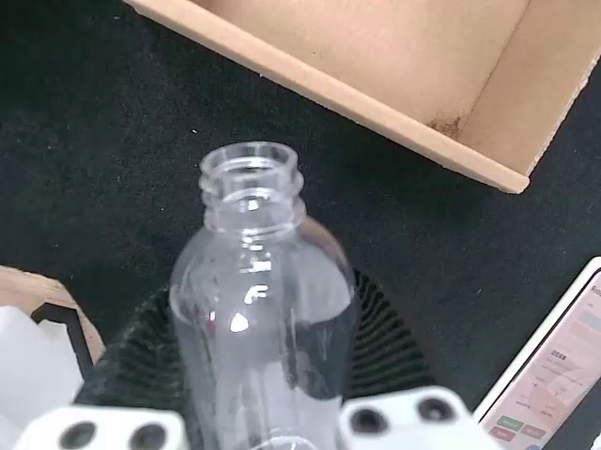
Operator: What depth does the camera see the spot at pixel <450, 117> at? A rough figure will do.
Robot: 21 cm.
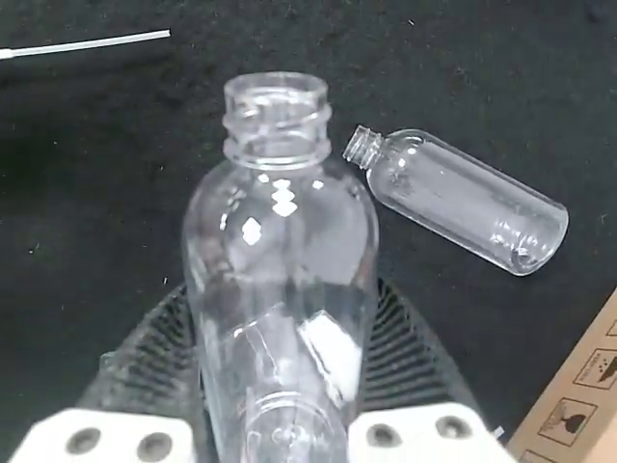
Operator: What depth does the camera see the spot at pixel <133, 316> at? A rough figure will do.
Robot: 22 cm.
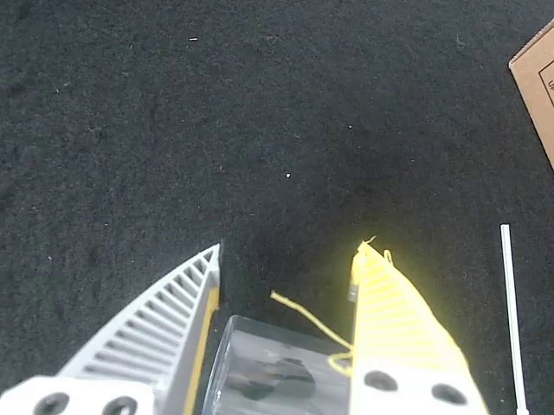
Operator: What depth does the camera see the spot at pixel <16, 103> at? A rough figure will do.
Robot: 20 cm.
